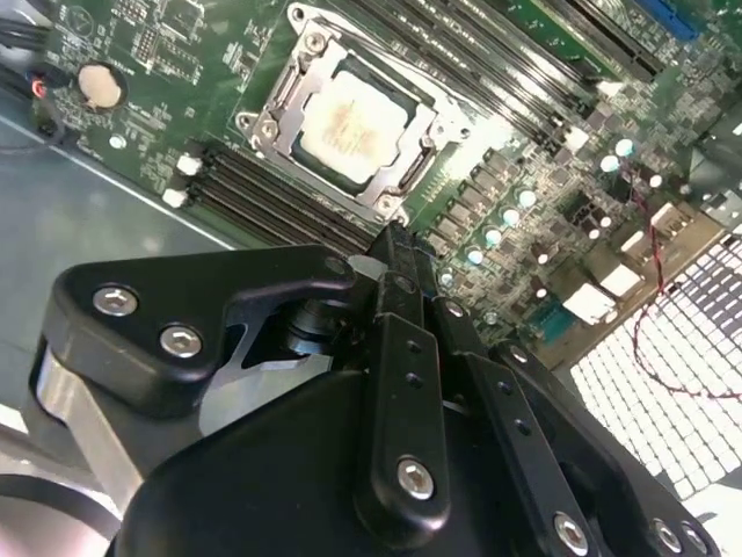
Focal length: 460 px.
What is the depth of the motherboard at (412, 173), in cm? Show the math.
True span ≈ 29.5 cm
Endpoints: (118, 173), (688, 173)
Apparent span = 688 − 118 = 570 px
Depth = focal length × true span / apparent span = 460 × 29.5 / 570 = 23.8 cm
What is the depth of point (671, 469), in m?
0.174
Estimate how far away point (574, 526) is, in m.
0.066
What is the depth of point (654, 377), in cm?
19.8
